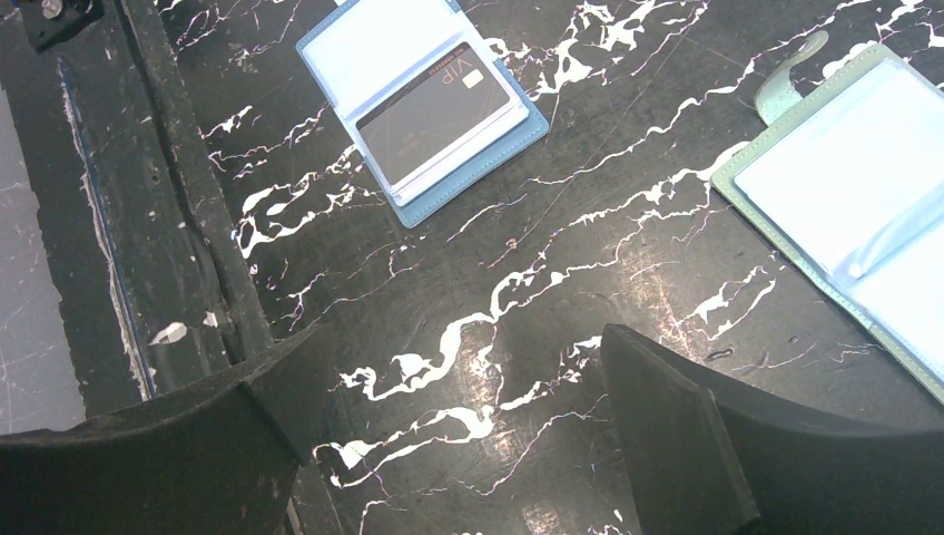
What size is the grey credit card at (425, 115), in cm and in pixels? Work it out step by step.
Actual size ≈ 8.5 cm
Endpoints: (373, 154), (489, 69)
Size in pixels = sqrt((489 - 373)^2 + (154 - 69)^2) = 144 px
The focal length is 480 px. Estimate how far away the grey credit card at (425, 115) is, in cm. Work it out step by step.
Distance from the camera = focal length * actual size / size in pixels = 480 * 8.5 / 144 = 28.3 cm
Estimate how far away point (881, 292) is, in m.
0.22
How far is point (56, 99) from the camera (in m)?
0.39
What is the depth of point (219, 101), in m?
0.35
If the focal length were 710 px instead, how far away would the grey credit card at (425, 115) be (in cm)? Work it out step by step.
Distance from the camera = focal length * actual size / size in pixels = 710 * 8.5 / 144 = 41.9 cm
